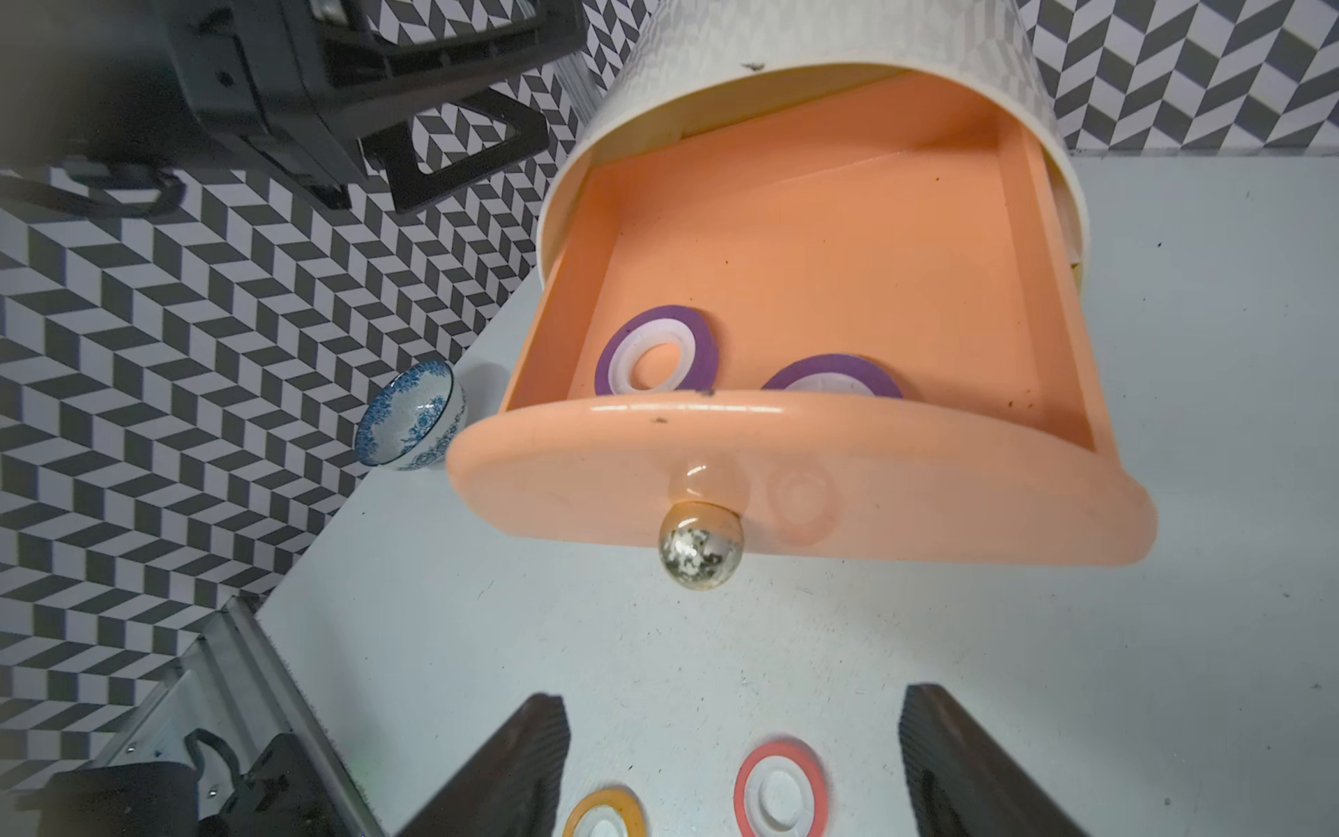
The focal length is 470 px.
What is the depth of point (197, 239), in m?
0.43
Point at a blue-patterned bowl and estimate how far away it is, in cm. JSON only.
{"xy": [410, 416], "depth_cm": 52.1}
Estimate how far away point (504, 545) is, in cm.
40.7
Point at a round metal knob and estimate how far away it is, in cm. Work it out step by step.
Location: (698, 543)
Edge pixels: (658, 537), (742, 554)
Span in pixels = √((742 - 658)² + (554 - 537)²) = 86 px
True span ≈ 2.1 cm
Distance = focal length · true span / span in pixels = 470 · 2.1 / 86 = 11.5 cm
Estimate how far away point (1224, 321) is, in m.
0.31
